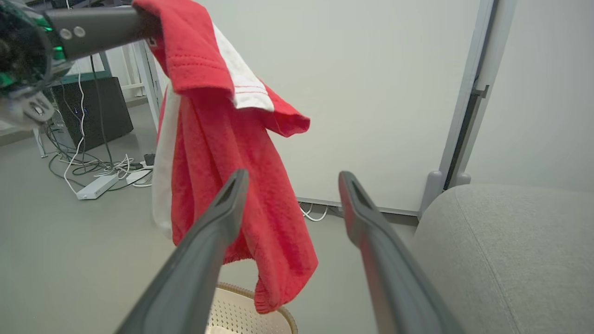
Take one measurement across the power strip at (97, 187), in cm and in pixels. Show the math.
True size ≈ 20.4 cm
Opposite edges: (81, 199), (116, 174)
Size in pixels = √((116 − 81)² + (199 − 174)²) = 43 px
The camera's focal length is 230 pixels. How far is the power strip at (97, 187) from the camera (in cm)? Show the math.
Depth = focal length × true size / size in pixels = 230 × 20.4 / 43 = 109.1 cm
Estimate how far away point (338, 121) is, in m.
0.702
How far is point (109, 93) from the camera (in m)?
1.767
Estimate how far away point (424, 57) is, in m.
0.572
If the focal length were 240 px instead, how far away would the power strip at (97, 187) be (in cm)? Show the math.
Depth = focal length × true size / size in pixels = 240 × 20.4 / 43 = 113.9 cm
